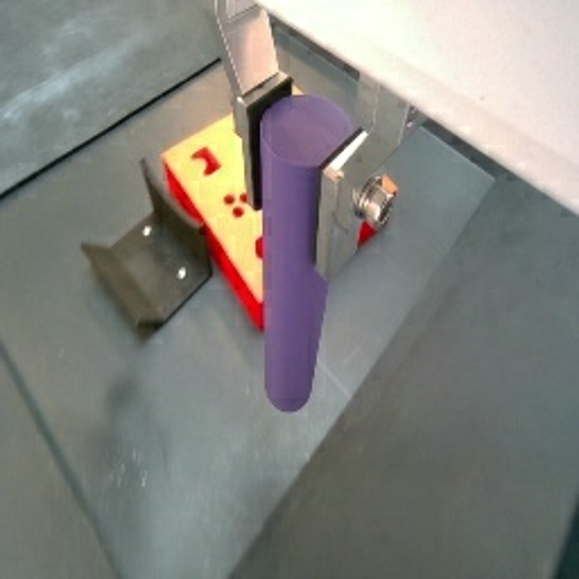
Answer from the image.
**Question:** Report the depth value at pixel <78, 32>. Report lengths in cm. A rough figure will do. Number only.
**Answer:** 54

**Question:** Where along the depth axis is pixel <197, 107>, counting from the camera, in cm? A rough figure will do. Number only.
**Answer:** 60

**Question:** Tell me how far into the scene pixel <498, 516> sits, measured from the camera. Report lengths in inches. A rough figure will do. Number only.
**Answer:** 9

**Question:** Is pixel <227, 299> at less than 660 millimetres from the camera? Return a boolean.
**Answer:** True

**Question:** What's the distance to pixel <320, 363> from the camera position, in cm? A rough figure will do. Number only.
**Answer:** 41

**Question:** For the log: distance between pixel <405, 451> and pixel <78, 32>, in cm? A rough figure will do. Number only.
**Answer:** 63

